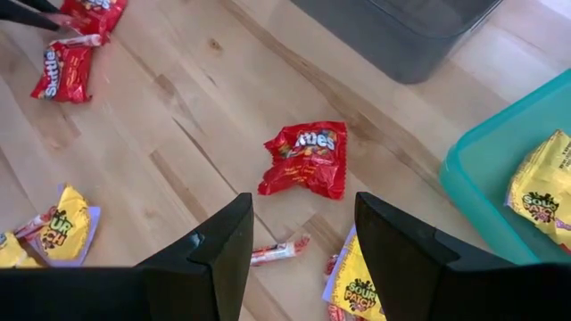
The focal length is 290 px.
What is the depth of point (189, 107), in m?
0.294
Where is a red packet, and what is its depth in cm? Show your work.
Position in the image: (304, 160)
Edge pixels: (272, 156), (346, 161)
Size in the image = √((346 - 272)² + (161 - 156)²) = 74 px
Real size ≈ 6.2 cm
Depth = focal length × real size / size in the image = 290 × 6.2 / 74 = 24.3 cm
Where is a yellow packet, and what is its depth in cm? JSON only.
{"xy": [540, 193], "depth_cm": 20.2}
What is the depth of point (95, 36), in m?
0.327
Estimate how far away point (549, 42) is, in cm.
23.9
